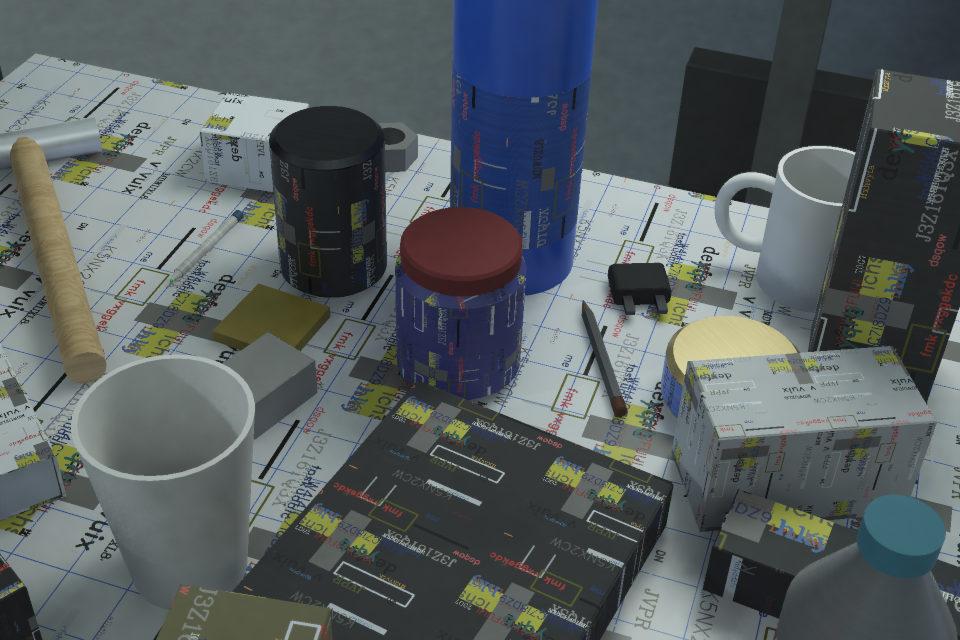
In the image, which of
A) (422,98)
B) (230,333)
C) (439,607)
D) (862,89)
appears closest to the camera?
(439,607)

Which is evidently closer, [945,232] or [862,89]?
[945,232]

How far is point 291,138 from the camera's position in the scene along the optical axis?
2.730 ft

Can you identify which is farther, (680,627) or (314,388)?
(314,388)

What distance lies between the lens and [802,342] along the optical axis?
86.3 centimetres

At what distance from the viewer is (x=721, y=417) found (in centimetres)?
69.9

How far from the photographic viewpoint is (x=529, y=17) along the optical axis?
758 mm

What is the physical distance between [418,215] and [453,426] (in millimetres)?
259

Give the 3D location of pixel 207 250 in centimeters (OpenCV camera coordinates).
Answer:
(-19.1, -4.9, 91.4)

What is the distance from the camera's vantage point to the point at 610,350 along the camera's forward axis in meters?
0.851

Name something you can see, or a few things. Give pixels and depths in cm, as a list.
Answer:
- cup (167, 438): 69.1 cm
- can (330, 200): 82.8 cm

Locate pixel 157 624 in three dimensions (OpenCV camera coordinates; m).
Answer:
(-0.167, 0.158, 0.676)

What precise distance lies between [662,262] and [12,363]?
17.38 inches

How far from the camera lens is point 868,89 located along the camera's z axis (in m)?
2.362

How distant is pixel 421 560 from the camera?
66.8 cm

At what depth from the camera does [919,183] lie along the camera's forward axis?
71.4 cm

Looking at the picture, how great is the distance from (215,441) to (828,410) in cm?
32.9

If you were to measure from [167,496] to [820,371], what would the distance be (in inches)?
14.21
